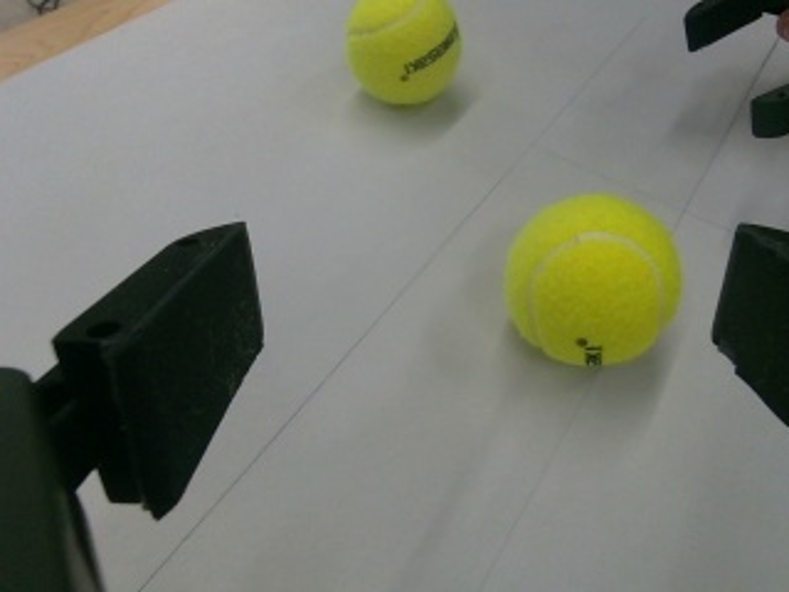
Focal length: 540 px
Input: Does the tennis ball near (592,272) have a width larger than 4.2 centimeters?
Output: Yes.
